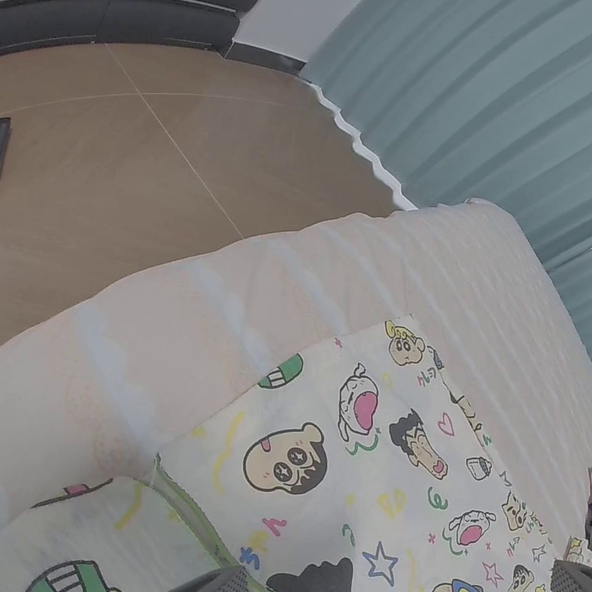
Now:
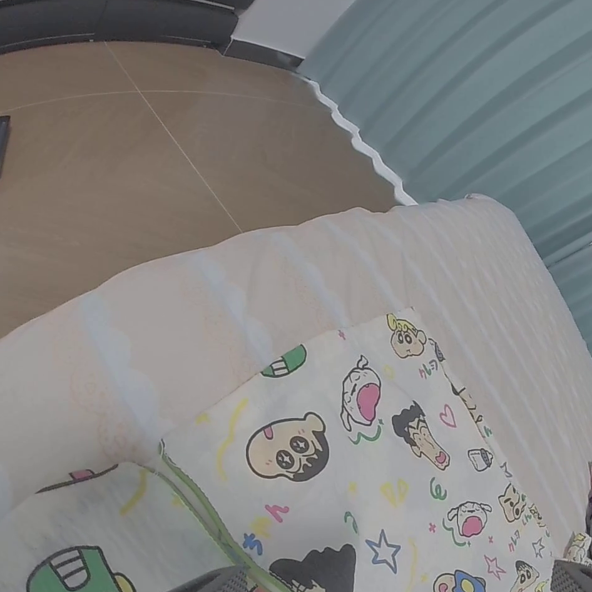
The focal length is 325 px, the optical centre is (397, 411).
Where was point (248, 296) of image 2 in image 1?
[245, 306]
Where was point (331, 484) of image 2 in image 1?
[329, 496]
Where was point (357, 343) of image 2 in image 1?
[354, 351]
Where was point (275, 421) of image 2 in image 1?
[273, 433]
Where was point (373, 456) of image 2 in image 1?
[370, 466]
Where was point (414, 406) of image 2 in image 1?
[412, 414]
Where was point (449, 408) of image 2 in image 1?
[447, 416]
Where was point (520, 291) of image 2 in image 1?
[520, 297]
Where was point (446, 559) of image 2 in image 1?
[444, 568]
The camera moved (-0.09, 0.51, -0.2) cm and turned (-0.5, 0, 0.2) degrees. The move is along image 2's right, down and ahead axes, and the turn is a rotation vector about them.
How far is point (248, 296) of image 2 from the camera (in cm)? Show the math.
Match in image 1: (245, 306)
Lens distortion: too large to triangulate
Depth by eye ≈ 18.9 cm
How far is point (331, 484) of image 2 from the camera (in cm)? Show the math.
Match in image 1: (329, 496)
Lens distortion: small
Without the rotation = (329, 496) rotated by (0.5, 0, -0.2) degrees = (329, 493)
Disparity in y = 493 - 484 = 9 px, too small to triangulate
Depth by eye ≈ 18.0 cm
